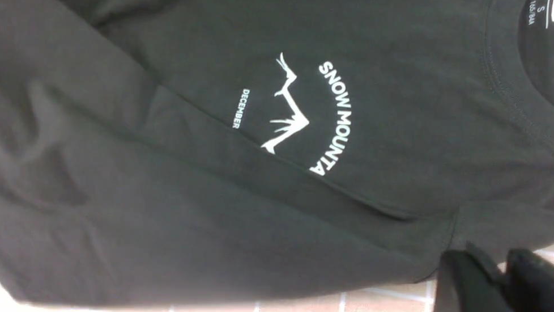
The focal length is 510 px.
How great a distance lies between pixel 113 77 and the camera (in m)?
0.334

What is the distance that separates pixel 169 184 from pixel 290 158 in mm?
74

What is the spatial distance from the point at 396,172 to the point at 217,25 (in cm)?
15.4

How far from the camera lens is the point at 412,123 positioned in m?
0.318

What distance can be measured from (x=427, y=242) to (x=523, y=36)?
0.154m

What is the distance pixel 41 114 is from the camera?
325 millimetres

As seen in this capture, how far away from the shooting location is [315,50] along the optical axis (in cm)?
33.8

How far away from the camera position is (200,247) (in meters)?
0.298

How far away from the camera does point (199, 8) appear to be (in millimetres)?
353

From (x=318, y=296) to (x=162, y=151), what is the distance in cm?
12.8

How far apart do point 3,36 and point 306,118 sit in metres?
0.204

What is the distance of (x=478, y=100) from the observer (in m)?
0.321

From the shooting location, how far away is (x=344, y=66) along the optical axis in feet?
1.095

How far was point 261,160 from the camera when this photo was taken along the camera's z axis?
315mm

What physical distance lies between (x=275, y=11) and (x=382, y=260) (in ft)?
0.586

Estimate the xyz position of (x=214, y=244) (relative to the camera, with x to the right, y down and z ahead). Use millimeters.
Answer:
(-36, 51, 299)

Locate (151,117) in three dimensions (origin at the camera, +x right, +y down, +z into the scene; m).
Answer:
(-0.079, -0.024, 0.327)

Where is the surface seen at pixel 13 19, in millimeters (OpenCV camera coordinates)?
(-171, -89, 344)
